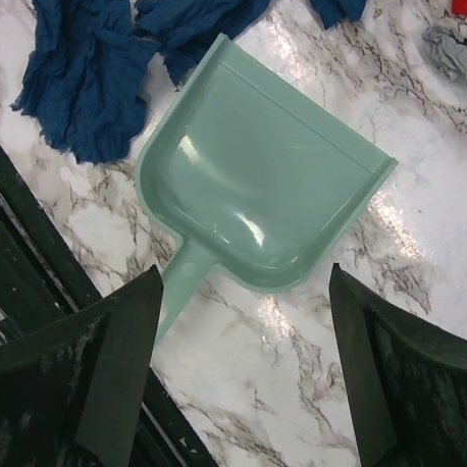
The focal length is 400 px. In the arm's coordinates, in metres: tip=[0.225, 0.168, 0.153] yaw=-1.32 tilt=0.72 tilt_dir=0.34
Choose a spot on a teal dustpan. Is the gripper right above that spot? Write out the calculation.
Teal dustpan: at (252, 175)
Spot straight below the gripper: (268, 222)
Error right in the picture: about -0.010 m
Error up in the picture: about 0.033 m
Picture right, in the arm's axes = (cos(yaw), sin(yaw)) = (cos(-1.32), sin(-1.32)) = (0.248, -0.969)
Picture up, in the arm's axes = (-sin(yaw), cos(yaw)) = (0.969, 0.248)
Move = error right * picture right + error up * picture up = -0.010 * (0.248, -0.969) + 0.033 * (0.969, 0.248) = (0.029, 0.018) m
New position = tip + move = (0.225, 0.168) + (0.029, 0.018) = (0.254, 0.186) m
Distance to move = sqrt(0.029^2 + 0.018^2) = 0.034 m
Lined up (within 0.02 m)? 0.034 >= 0.02, so no
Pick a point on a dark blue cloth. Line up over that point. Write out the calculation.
Dark blue cloth: at (87, 68)
Spot straight below the gripper: (268, 222)
Error right in the picture: about -0.123 m
Error up in the picture: about 0.107 m
Picture right, in the arm's axes = (cos(yaw), sin(yaw)) = (cos(-1.32), sin(-1.32)) = (0.248, -0.969)
Picture up, in the arm's axes = (-sin(yaw), cos(yaw)) = (0.969, 0.248)
Move = error right * picture right + error up * picture up = -0.123 * (0.248, -0.969) + 0.107 * (0.969, 0.248) = (0.073, 0.146) m
New position = tip + move = (0.225, 0.168) + (0.073, 0.146) = (0.298, 0.314) m
Distance to move = sqrt(0.073^2 + 0.146^2) = 0.163 m
Lined up before the move (within 0.02 m)? 0.163 >= 0.02, so no
